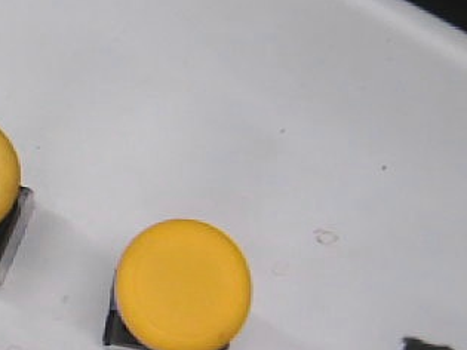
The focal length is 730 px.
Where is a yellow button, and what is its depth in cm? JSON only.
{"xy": [184, 279], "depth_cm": 20.2}
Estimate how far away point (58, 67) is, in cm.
29.5
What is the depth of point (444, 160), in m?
0.309
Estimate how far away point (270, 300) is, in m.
0.281
